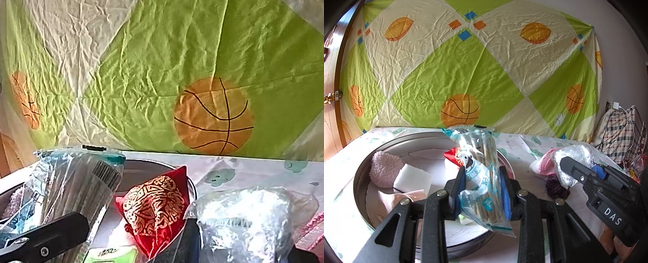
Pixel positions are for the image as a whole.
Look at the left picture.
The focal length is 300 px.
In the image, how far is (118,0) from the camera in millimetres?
523

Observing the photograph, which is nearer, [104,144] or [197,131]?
[197,131]

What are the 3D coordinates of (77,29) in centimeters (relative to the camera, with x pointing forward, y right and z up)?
(59.6, -19.2, 21.8)

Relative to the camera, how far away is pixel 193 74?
0.484m

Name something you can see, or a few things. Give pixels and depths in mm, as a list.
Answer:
- plastic bag [244,233]: 96 mm

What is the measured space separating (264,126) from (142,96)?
0.232 metres

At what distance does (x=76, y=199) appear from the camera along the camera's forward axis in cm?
17.4

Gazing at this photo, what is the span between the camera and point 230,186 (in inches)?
16.42

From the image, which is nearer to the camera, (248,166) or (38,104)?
(248,166)

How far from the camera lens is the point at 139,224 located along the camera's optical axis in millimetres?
253

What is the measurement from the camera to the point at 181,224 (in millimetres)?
254

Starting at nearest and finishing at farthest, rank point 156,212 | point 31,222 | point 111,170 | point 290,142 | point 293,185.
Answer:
point 31,222
point 111,170
point 156,212
point 293,185
point 290,142

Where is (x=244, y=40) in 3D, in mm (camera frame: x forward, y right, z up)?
(421, 121, 141)

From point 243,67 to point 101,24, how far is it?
0.300m

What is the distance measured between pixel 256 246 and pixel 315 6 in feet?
1.267

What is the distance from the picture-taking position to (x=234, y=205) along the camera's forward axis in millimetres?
106

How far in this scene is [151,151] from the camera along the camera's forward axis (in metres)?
0.595

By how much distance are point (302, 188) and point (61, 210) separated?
319mm
